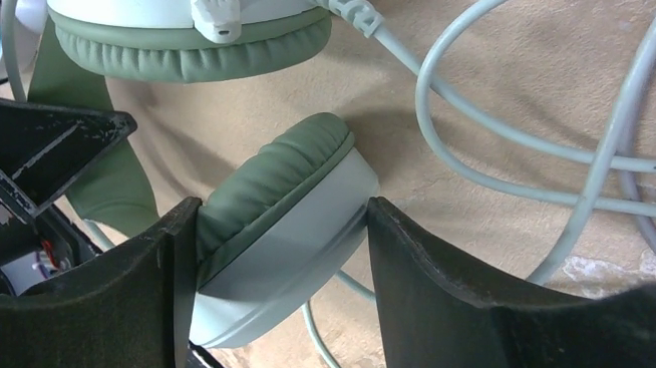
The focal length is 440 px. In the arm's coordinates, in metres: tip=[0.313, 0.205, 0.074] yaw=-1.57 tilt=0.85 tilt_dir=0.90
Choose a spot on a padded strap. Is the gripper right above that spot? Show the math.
Padded strap: pixel (109, 195)
Spot straight below the gripper: (286, 203)
Offset right in the picture ≈ -0.141 m
Offset up in the picture ≈ -0.047 m
Picture right, in the arm's axes = (cos(yaw), sin(yaw)) = (cos(-1.57), sin(-1.57)) = (0.001, -1.000)
Picture up, in the arm's axes = (-sin(yaw), cos(yaw)) = (1.000, 0.001)
Move = offset right * picture right + offset up * picture up = -0.141 * (0.001, -1.000) + (-0.047) * (1.000, 0.001) = (-0.047, 0.141) m
New position = tip + move = (0.313, 0.205) + (-0.047, 0.141) = (0.266, 0.346) m
Distance to move = sqrt((-0.047)^2 + 0.141^2) = 0.149 m
Lined up (within 0.02 m)? 0.149 >= 0.02, so no
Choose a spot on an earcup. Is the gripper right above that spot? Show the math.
Earcup: pixel (272, 181)
Spot straight below the gripper: (286, 203)
Offset right in the picture ≈ 0.003 m
Offset up in the picture ≈ 0.014 m
Picture right, in the arm's axes = (cos(yaw), sin(yaw)) = (cos(-1.57), sin(-1.57)) = (0.001, -1.000)
Picture up, in the arm's axes = (-sin(yaw), cos(yaw)) = (1.000, 0.001)
Move = offset right * picture right + offset up * picture up = 0.003 * (0.001, -1.000) + 0.014 * (1.000, 0.001) = (0.014, -0.003) m
New position = tip + move = (0.313, 0.205) + (0.014, -0.003) = (0.327, 0.202) m
Distance to move = sqrt(0.014^2 + (-0.003)^2) = 0.014 m
Lined up (within 0.02 m)? 0.014 < 0.02, so yes
